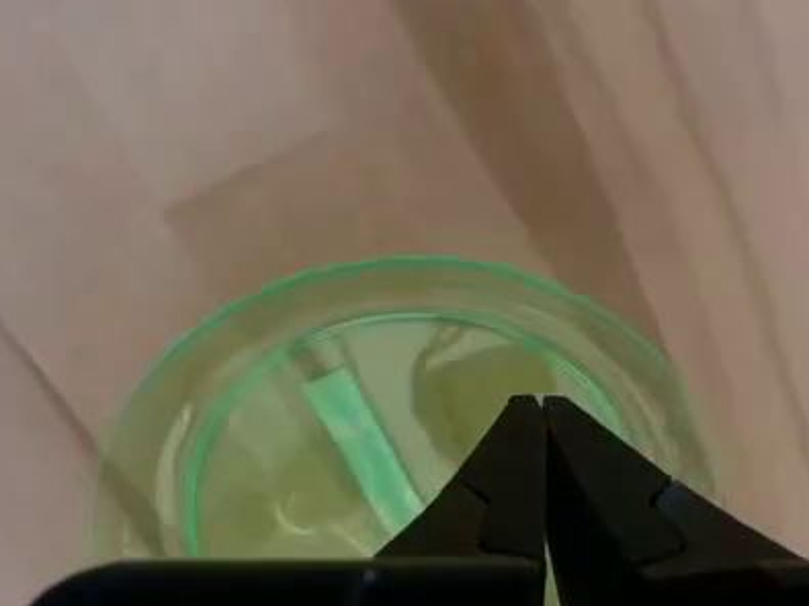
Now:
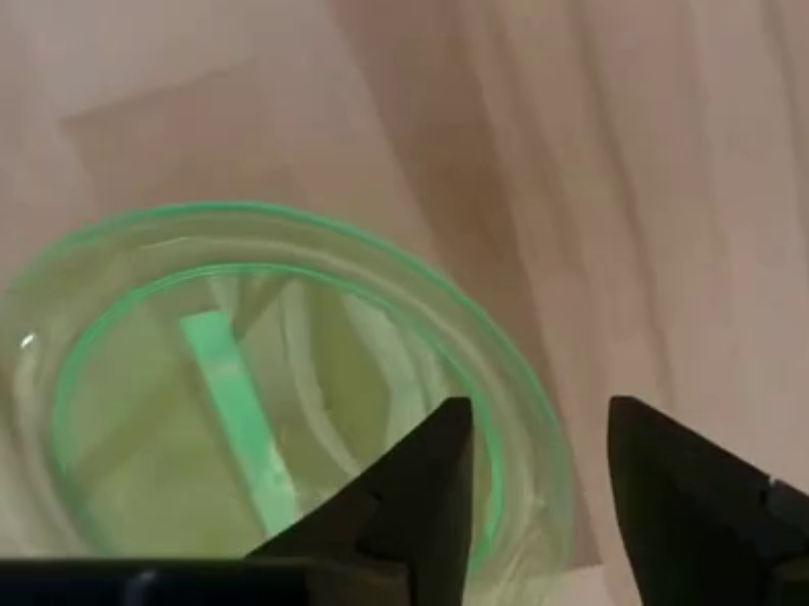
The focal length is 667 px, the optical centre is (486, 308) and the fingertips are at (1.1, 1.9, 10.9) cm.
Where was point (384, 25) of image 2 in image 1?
[468, 55]
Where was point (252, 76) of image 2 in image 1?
[350, 131]
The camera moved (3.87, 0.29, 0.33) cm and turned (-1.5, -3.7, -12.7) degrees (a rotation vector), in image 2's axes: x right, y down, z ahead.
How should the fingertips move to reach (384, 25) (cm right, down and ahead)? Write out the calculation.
In image 1: (468, 55)
Lens distortion: small
Without the rotation = (468, 55) rotated by (1.5, 3.7, 12.7) degrees = (570, 41)
Disparity in x = 570 - 384 = 186 px
Pixels from centre = 570 - 486 = 84 px
Depth = (focal length * move right - pixels from centre * move ahead) / disparity = (667 * 3.87 - 84 * 0.33) / 186 = (2581.29 - 27.72) / 186 = 2553.57 / 186 = 13.7 cm
Right of the camera = (x - centre x) * depth / focal length = (384 - 486) * 13.7 / 667 = -2.1 cm
Down from the camera = (y - centre y) * depth / focal length = (25 - 308) * 13.7 / 667 = -5.8 cm
From the fingertips = (right, down, depth) - fingertips = (-2.1, -5.8, 13.7) - (1.1, 1.9, 10.9) = (-3.2, -7.7, 2.8) cm
Would the fingertips close on that exact spot? no
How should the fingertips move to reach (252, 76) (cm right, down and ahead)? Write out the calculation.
In image 1: (350, 131)
Lens distortion: small
Without the rotation = (350, 131) rotated by (1.5, 3.7, 12.7) degrees = (437, 93)
Disparity in x = 437 - 252 = 185 px
Pixels from centre = 437 - 486 = -49 px
Depth = (focal length * move right - pixels from centre * move ahead) / disparity = (667 * 3.87 - (-49) * 0.33) / 185 = (2581.29 - (-16.17)) / 185 = 2597.46 / 185 = 14.0 cm
Right of the camera = (x - centre x) * depth / focal length = (252 - 486) * 14.0 / 667 = -4.9 cm
Down from the camera = (y - centre y) * depth / focal length = (76 - 308) * 14.0 / 667 = -4.9 cm
From the fingertips = (right, down, depth) - fingertips = (-4.9, -4.9, 14.0) - (1.1, 1.9, 10.9) = (-6.0, -6.8, 3.1) cm
Would the fingertips close on that exact spot? no
